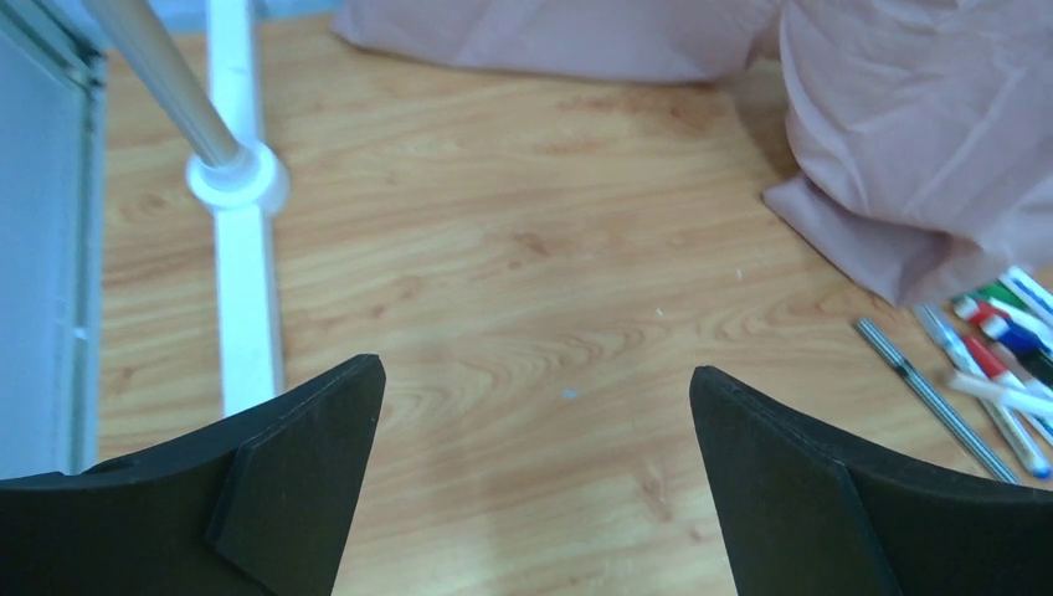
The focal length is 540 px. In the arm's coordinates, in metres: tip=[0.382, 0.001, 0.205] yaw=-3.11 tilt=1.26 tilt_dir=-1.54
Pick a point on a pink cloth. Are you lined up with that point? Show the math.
Pink cloth: pixel (915, 199)
Where the gripper would land if it went straight down: (531, 451)
Offset right in the image: about 0.217 m
Offset up in the image: about 0.134 m
Image right, in the arm's axes = (cos(yaw), sin(yaw)) = (cos(-3.11), sin(-3.11)) = (-1.000, -0.032)
Image up, in the arm's axes = (-sin(yaw), cos(yaw)) = (0.032, -1.000)
Move = offset right * image right + offset up * image up = 0.217 * (-1.000, -0.032) + 0.134 * (0.032, -1.000) = (-0.213, -0.141) m
New position = tip + move = (0.382, 0.001) + (-0.213, -0.141) = (0.169, -0.140) m
Length of the move = sqrt((-0.213)^2 + (-0.141)^2) = 0.255 m
Lined up (within 0.02 m)? 0.255 >= 0.02, so no
